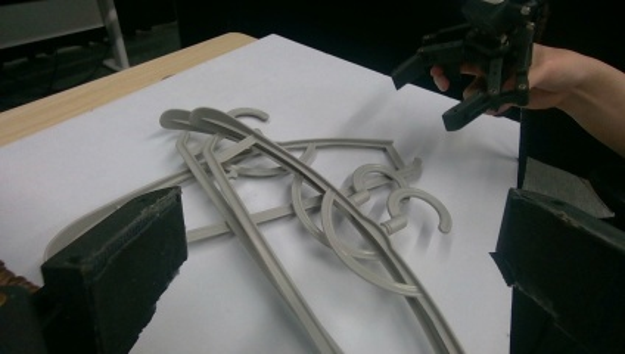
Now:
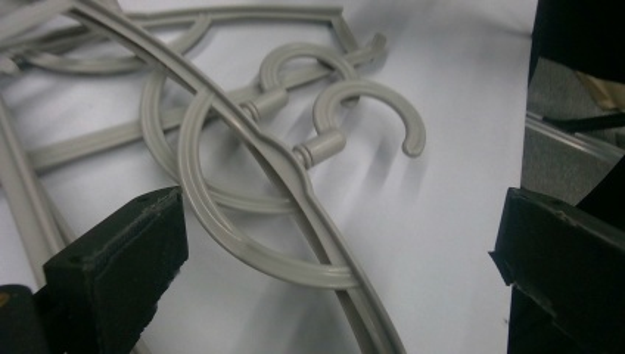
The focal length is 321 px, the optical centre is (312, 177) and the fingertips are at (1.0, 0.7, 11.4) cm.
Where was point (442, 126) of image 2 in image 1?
[461, 216]
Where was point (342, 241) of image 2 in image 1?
[412, 272]
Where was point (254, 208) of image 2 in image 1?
[358, 256]
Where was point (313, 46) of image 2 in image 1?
[380, 165]
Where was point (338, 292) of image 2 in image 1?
[408, 299]
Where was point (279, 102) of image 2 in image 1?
[366, 198]
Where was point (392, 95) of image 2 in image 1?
[430, 197]
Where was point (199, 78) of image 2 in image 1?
[322, 181]
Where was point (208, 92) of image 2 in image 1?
[329, 188]
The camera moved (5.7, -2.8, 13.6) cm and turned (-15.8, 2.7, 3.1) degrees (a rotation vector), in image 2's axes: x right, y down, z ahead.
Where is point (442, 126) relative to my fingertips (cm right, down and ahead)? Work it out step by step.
Same point in image 1: (461, 216)
Lens distortion: small
With the camera's turn undone = (461, 216) rotated by (15.8, -2.7, -3.1) degrees = (444, 119)
Parallax in y = 119 − 126 = -7 px, too small to triangulate
Depth by eye ≈ 22.5 cm
Right of the camera = (x − centre x) × depth ÷ focal length = (442 − 312) × 22.5 ÷ 321 = 9.1 cm
Down from the camera = (y − centre y) × depth ÷ focal length = (126 − 177) × 22.5 ÷ 321 = -3.6 cm
From the fingertips = (right, down, depth) − fingertips = (9.1, -3.6, 22.5) − (1.0, 0.7, 11.4) = (8.1, -4.3, 11.1) cm
Is that point where the fingertips would close? no
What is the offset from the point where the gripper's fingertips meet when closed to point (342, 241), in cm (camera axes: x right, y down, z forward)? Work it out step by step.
Same point in image 1: (412, 272)
Lens distortion: small
With the camera's turn undone = (412, 272) rotated by (15.8, -2.7, -3.1) degrees = (394, 175)
Parallax in y = 175 − 241 = -66 px
Pixels from centre = 175 − 177 = -2 px
Depth = (focal length × move down − pixels from centre × move ahead) ÷ parallax = (321 × (-2.8) − (-2) × 13.6) ÷ (-66) = (-898.8 − (-27.2)) ÷ (-66) = -871.6 ÷ (-66) = 13.2 cm
Right of the camera = (x − centre x) × depth ÷ focal length = (342 − 312) × 13.2 ÷ 321 = 1.2 cm
Down from the camera = (y − centre y) × depth ÷ focal length = (241 − 177) × 13.2 ÷ 321 = 2.6 cm
From the fingertips = (right, down, depth) − fingertips = (1.2, 2.6, 13.2) − (1.0, 0.7, 11.4) = (0.2, 1.9, 1.8) cm
Is that point where the fingertips would close? no
